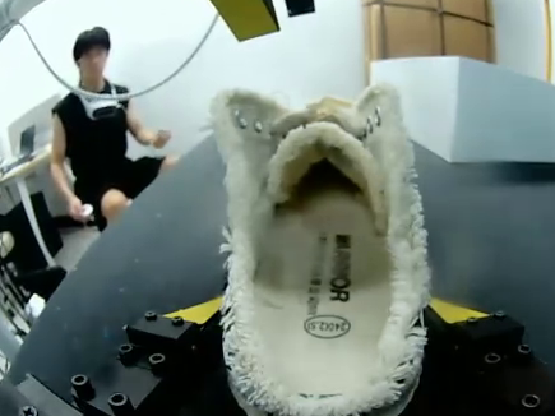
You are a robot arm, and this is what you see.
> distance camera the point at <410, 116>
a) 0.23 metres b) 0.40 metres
b
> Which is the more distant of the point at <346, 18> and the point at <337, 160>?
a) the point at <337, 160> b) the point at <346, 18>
b
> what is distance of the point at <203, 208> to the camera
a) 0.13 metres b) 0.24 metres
b
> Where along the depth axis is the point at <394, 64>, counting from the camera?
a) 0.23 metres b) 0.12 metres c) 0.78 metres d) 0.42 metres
d
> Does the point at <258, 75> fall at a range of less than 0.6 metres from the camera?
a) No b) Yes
a
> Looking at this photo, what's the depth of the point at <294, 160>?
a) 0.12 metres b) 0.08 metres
a
